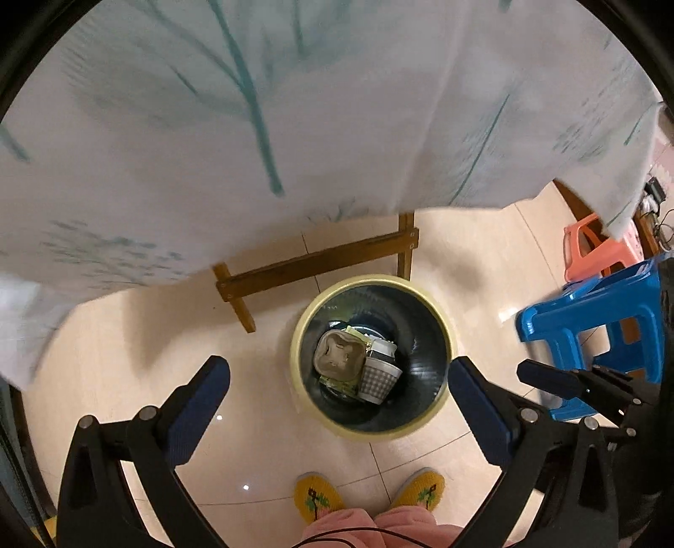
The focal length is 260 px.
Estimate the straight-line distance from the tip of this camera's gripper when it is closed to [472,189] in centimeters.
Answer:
13.8

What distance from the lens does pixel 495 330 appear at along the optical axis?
61.1 centimetres

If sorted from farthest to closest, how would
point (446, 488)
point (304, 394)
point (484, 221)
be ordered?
point (484, 221) > point (446, 488) > point (304, 394)

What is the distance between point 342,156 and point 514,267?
0.809 metres

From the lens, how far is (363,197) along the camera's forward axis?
0.134 meters

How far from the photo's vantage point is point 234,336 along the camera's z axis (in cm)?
57.9

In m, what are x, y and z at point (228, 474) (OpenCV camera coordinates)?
(-0.255, 0.448, 0.460)

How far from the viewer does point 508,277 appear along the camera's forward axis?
0.667 meters

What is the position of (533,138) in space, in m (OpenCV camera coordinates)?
(0.121, -0.091, 0.105)

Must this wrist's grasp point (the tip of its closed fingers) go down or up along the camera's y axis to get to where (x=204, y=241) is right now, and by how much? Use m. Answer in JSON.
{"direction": "up", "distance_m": 0.058}

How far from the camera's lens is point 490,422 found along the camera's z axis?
6.6 centimetres

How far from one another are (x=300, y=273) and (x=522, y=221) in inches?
32.46

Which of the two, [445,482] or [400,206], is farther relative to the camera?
[445,482]

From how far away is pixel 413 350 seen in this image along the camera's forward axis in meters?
0.471

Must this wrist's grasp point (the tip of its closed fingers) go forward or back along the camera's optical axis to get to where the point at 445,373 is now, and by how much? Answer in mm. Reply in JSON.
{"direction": "forward", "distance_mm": 211}

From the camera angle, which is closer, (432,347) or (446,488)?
(432,347)

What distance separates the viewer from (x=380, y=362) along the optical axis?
0.492m

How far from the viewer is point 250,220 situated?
12.2 centimetres

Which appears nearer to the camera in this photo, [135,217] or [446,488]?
[135,217]

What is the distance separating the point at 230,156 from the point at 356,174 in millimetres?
59

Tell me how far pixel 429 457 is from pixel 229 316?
599mm

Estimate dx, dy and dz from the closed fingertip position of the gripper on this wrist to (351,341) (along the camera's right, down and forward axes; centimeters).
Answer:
(3.4, 8.6, 42.0)

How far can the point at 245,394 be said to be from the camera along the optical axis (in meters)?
0.534

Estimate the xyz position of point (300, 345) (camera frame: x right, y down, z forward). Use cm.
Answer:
(-4.8, 8.2, 34.7)

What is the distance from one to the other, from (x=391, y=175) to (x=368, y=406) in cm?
48.9

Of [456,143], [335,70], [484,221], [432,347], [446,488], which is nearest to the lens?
[335,70]

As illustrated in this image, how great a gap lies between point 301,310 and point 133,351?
0.501 meters
